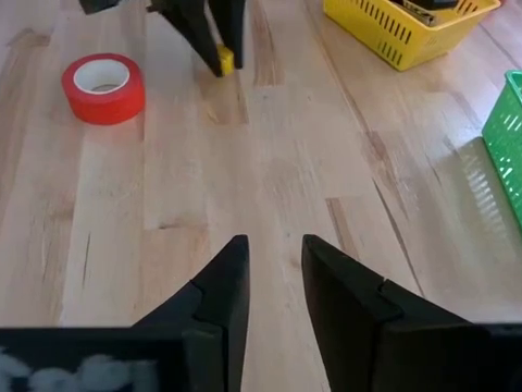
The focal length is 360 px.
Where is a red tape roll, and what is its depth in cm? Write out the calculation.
Position in the image: (102, 77)
Edge pixels: (68, 101), (141, 77)
Size in the image = √((141 - 68)² + (101 - 77)²) = 77 px
Physical size ≈ 5.8 cm
Depth = focal length · physical size / size in the image = 360 · 5.8 / 77 = 27.1 cm
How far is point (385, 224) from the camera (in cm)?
25.6
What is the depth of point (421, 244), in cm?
25.0
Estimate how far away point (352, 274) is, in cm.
7.8
